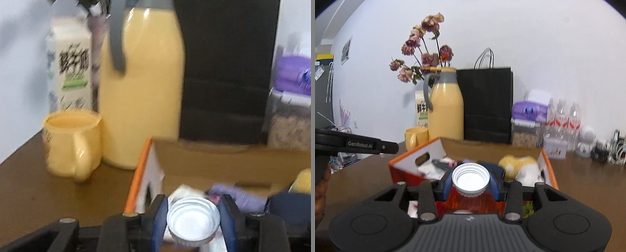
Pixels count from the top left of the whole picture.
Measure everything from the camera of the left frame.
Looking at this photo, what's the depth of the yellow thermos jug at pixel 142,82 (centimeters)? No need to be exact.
About 42 centimeters from the camera.

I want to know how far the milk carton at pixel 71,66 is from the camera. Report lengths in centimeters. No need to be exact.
The milk carton at pixel 71,66 sits about 51 centimeters away.

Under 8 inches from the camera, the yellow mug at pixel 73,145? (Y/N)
N

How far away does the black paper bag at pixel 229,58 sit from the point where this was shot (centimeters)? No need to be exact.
Close to 53 centimeters.

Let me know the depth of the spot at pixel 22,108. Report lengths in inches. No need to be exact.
About 30 inches.

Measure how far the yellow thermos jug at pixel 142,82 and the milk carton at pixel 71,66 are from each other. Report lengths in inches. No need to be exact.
Roughly 7 inches in a straight line.

